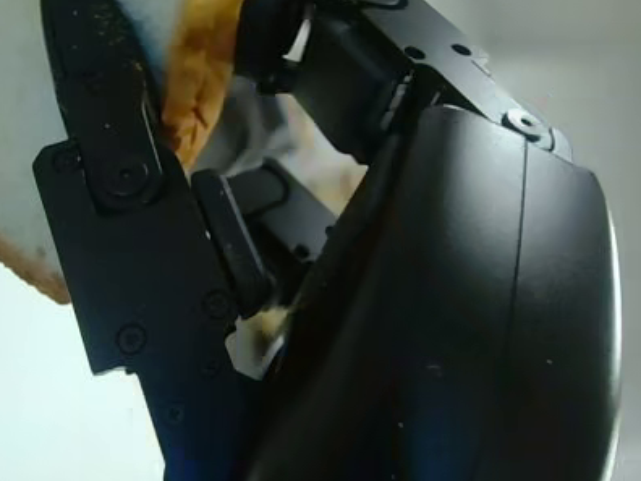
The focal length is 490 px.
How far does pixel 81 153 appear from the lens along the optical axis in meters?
0.075

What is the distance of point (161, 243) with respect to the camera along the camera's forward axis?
2.86 inches

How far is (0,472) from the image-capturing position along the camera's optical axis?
1.250 ft

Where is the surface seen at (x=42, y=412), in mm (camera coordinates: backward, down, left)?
(-436, 159, 257)

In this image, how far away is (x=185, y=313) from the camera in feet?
0.231

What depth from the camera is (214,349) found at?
70 millimetres

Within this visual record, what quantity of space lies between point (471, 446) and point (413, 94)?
2.59 inches

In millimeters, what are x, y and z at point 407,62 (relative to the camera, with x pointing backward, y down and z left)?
(-95, -34, -17)

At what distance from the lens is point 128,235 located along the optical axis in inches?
2.86

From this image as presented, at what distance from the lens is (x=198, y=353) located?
0.069 meters

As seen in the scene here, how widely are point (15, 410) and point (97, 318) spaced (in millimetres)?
432

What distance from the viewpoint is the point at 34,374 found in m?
0.436

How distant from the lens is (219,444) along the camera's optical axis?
0.067 metres

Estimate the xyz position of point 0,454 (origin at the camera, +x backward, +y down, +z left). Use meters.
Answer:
(-0.384, 0.176, 0.263)

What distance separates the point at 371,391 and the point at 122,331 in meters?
0.037
